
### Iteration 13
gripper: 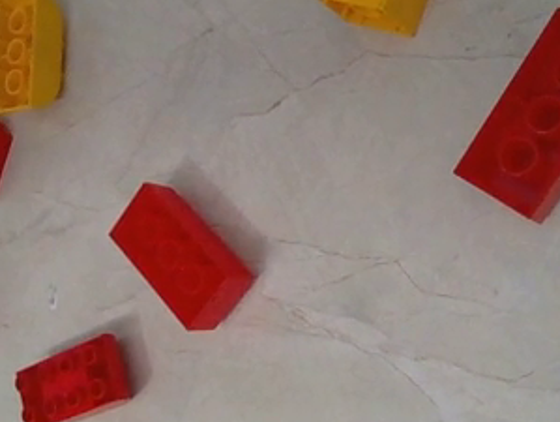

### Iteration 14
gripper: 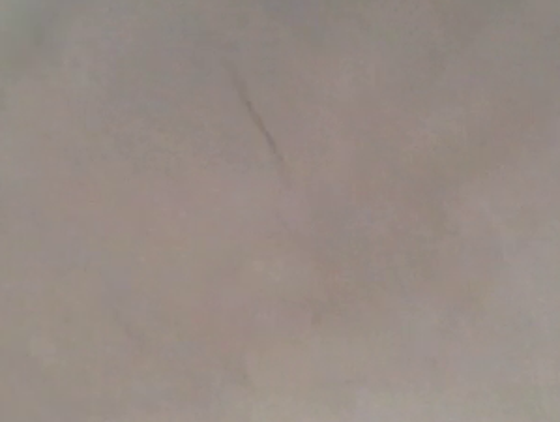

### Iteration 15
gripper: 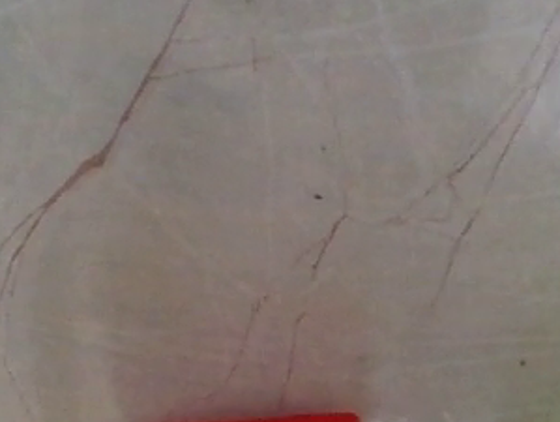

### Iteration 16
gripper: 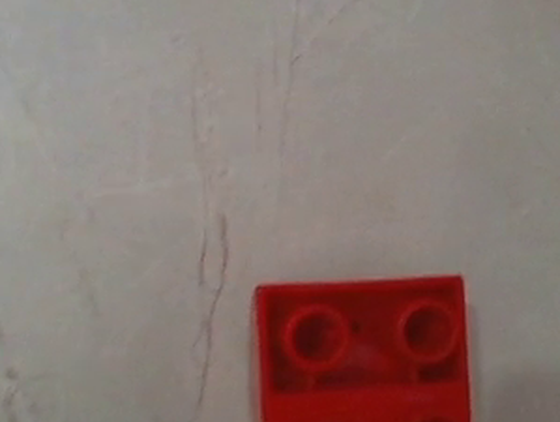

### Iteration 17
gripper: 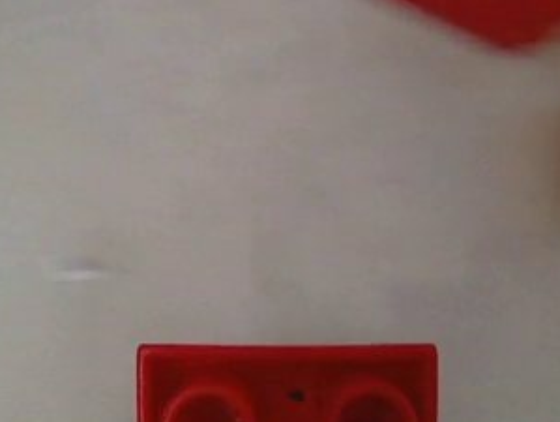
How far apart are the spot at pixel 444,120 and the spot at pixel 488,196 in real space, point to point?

1.8 cm

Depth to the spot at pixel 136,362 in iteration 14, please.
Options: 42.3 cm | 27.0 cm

27.0 cm

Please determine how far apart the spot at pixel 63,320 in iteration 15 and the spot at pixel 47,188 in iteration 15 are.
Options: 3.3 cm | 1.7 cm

1.7 cm

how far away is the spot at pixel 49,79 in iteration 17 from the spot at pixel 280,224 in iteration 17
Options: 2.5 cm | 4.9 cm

4.9 cm

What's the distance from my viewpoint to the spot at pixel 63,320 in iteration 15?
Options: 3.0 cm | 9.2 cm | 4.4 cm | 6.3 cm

9.2 cm

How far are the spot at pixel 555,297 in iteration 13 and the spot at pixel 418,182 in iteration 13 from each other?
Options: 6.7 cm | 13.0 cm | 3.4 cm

6.7 cm

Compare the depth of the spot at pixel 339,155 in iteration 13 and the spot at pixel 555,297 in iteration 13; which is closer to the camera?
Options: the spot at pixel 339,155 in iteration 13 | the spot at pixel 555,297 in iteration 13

the spot at pixel 555,297 in iteration 13

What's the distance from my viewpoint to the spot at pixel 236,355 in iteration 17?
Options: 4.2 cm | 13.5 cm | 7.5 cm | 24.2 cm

7.5 cm

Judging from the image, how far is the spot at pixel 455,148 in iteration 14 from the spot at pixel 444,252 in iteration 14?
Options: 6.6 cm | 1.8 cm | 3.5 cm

3.5 cm

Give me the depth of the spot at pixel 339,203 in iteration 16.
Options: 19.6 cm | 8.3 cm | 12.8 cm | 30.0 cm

12.8 cm

